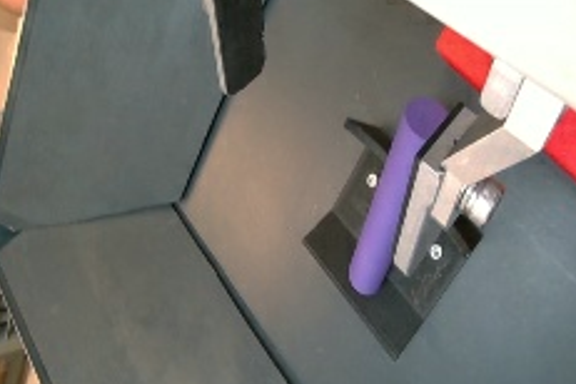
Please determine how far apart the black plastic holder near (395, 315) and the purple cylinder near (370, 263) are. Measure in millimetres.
55 mm

